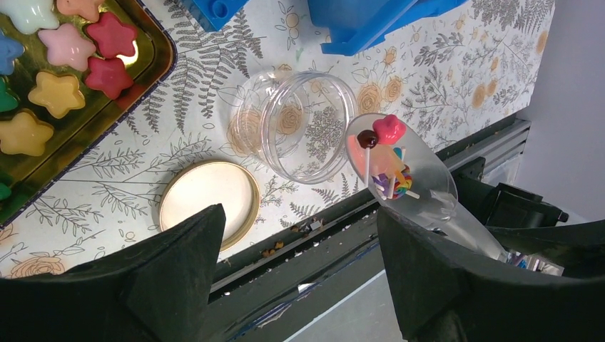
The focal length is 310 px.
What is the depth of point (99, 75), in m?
0.173
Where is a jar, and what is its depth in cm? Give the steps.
Location: (292, 115)
Edges: (282, 176), (301, 72)
Size in pixels = √((301 - 282)² + (176 - 72)²) = 106 px
Real size ≈ 9.5 cm
Depth = focal length · real size / size in pixels = 310 · 9.5 / 106 = 27.8 cm
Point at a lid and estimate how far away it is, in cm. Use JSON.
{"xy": [210, 183], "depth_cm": 25.2}
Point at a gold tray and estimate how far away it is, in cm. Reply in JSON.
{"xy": [28, 172], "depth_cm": 17.5}
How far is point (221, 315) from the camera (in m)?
0.310
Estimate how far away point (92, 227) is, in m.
0.211
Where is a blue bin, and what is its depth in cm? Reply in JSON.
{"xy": [359, 21], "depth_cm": 21.1}
